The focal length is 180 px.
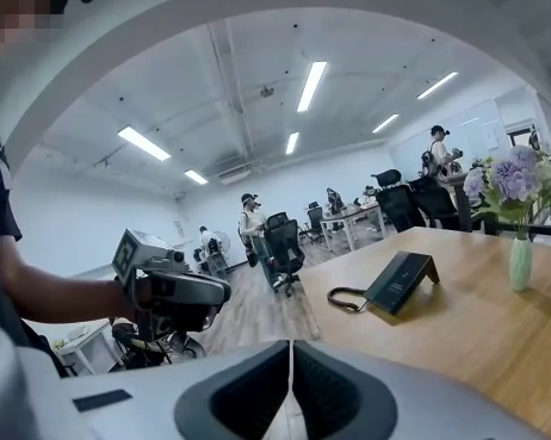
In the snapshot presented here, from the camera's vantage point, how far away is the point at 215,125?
3625mm

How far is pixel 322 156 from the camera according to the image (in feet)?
18.27

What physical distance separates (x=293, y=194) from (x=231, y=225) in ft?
6.87

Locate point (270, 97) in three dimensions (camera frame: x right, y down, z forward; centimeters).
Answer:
(-13.9, -247.3, 337.2)

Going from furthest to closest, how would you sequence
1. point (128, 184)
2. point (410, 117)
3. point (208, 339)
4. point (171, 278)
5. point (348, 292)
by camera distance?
point (410, 117)
point (128, 184)
point (208, 339)
point (348, 292)
point (171, 278)

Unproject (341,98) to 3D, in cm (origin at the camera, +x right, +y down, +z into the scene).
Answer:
(148.8, -293.6, 380.8)

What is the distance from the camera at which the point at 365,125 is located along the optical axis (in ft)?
16.84

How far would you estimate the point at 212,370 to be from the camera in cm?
5.7

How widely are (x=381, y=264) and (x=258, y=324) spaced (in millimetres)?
1763

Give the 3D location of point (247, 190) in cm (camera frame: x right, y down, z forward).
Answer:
(-86.5, -92.7, 560.5)

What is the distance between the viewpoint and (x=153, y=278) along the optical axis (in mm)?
201

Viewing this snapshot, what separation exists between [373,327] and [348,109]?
535.1cm

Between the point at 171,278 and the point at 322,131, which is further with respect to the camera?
the point at 322,131

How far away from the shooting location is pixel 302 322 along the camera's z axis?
1.66m

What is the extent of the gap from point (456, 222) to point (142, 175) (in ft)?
18.67

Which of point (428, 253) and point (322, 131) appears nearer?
point (428, 253)

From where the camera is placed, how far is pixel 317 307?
20.87 inches

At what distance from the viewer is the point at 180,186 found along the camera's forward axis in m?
5.45

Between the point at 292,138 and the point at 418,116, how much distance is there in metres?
3.81

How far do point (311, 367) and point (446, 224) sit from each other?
210.8 cm

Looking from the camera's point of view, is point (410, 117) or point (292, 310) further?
point (410, 117)

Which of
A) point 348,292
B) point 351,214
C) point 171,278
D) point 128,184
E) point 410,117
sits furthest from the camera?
point 410,117

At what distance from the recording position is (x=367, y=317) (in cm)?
38.1
